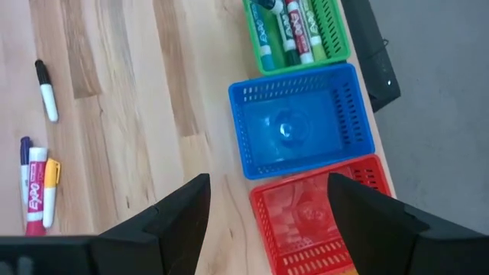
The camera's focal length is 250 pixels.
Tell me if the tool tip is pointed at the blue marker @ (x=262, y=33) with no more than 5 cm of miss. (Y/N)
N.
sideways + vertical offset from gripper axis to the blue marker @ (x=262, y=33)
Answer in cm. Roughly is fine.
1 cm to the right, 7 cm up.
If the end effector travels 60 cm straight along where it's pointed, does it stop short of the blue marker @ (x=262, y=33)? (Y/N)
N.
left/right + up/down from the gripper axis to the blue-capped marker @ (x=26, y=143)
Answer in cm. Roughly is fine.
30 cm to the left, 7 cm down.
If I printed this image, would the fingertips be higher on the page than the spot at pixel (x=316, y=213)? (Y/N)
Y.
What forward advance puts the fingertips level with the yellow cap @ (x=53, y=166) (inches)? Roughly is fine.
8 in.
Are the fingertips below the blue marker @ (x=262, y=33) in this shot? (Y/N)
Y.
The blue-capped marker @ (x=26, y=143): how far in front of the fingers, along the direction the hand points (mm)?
209 mm.
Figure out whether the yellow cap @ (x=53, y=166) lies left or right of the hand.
Left.
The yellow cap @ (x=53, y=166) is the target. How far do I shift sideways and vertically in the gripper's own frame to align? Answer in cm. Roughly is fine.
26 cm to the left, 9 cm down.
